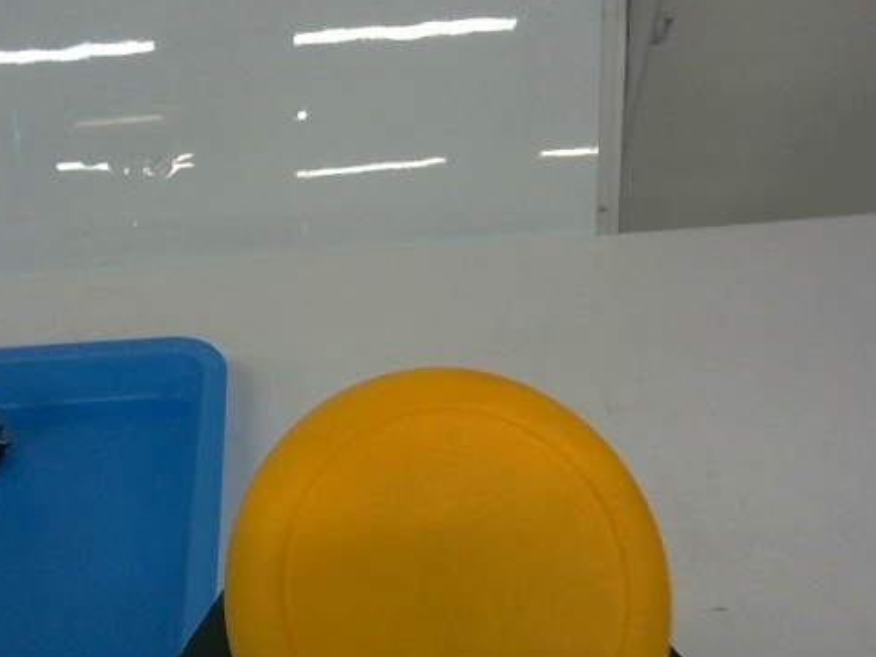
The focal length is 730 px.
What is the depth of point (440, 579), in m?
0.064
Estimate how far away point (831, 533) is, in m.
0.379
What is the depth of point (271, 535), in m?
0.065
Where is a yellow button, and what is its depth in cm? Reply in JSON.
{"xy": [449, 599], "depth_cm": 6.3}
